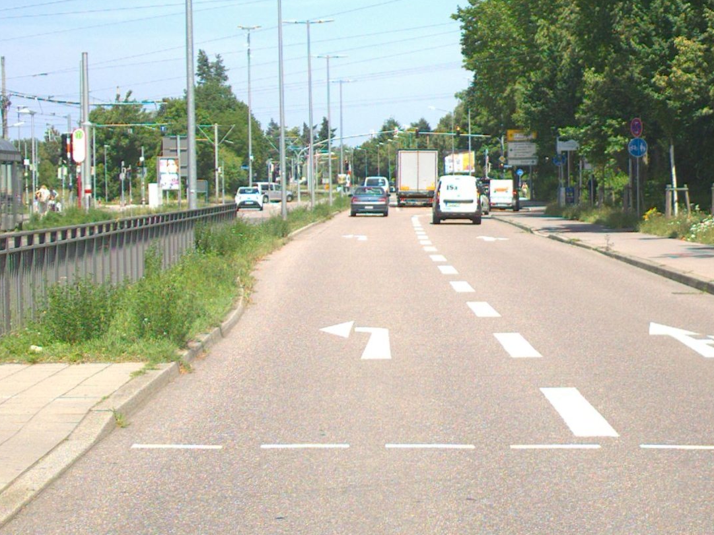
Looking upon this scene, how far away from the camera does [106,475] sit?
11.6 meters

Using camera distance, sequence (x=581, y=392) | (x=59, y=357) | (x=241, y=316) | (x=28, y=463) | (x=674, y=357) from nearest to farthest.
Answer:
(x=28, y=463) → (x=581, y=392) → (x=59, y=357) → (x=674, y=357) → (x=241, y=316)

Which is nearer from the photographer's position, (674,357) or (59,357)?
(59,357)

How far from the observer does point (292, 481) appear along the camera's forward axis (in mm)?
11423

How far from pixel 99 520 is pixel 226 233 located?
91.0 ft

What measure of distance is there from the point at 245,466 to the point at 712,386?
5.68 meters

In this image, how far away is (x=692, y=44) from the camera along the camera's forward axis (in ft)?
200

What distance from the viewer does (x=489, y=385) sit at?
54.8 ft

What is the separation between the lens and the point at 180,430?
13.6m

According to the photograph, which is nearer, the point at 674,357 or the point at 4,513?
the point at 4,513

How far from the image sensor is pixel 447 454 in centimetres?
1248

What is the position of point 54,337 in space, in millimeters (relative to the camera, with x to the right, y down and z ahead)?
(-2461, 568, 18520)

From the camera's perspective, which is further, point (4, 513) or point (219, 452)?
point (219, 452)

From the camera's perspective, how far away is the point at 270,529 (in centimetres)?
995

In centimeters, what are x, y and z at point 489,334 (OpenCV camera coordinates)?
(130, 66, 2227)

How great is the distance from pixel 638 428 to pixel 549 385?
2860 mm

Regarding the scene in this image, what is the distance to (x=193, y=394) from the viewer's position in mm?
15958

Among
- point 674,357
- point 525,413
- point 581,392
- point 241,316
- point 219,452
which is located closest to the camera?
point 219,452

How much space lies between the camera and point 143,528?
9.82m

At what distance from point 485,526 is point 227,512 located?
1.27 m

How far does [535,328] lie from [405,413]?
345 inches

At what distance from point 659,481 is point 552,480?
0.54 m

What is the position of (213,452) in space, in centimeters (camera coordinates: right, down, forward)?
(-80, 102, 1262)
